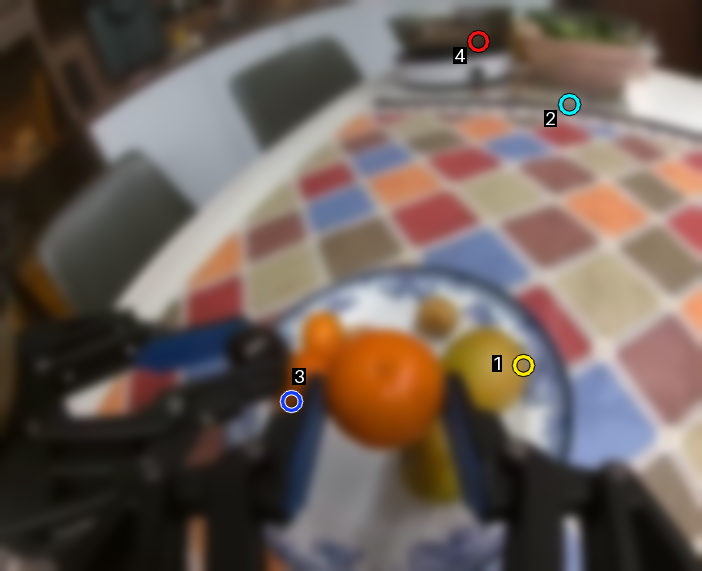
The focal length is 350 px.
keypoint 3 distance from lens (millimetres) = 197
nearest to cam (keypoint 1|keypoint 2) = keypoint 1
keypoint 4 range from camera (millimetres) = 475
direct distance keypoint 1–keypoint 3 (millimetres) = 132
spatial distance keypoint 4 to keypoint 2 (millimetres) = 195
